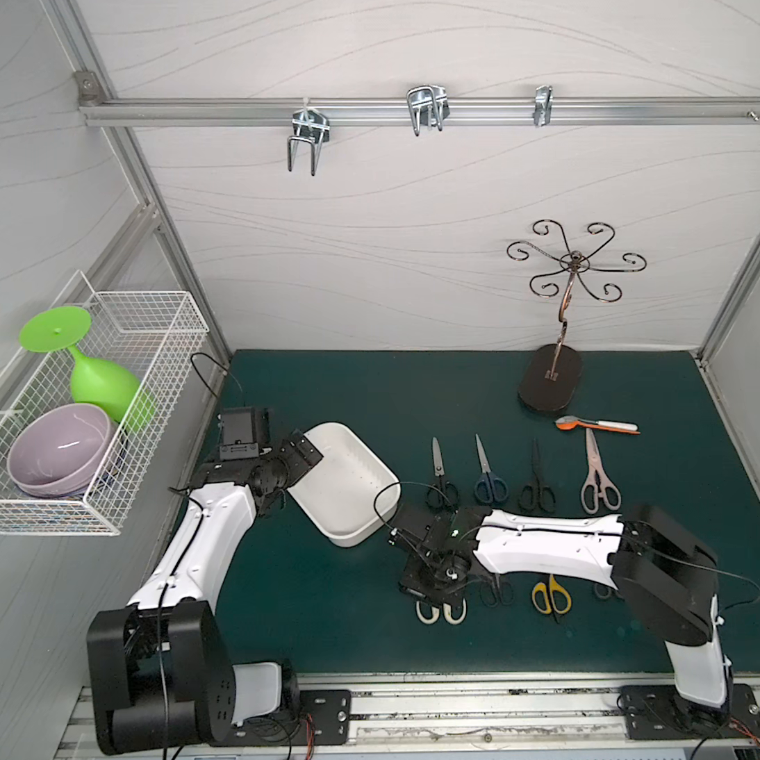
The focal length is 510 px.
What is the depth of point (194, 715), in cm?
41.9
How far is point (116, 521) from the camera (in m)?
0.598
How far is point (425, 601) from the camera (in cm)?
77.0
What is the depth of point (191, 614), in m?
0.422
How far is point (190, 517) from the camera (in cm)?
54.0
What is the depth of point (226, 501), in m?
0.564
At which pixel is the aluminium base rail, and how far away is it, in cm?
(394, 720), 76.7 cm
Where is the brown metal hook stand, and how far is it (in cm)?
(542, 387), 117.0 cm
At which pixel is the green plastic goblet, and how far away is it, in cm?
(115, 393), 63.8 cm
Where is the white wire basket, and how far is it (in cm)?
(96, 395), 64.7 cm
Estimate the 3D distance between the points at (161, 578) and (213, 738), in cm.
14.2
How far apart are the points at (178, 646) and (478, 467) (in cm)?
68.6
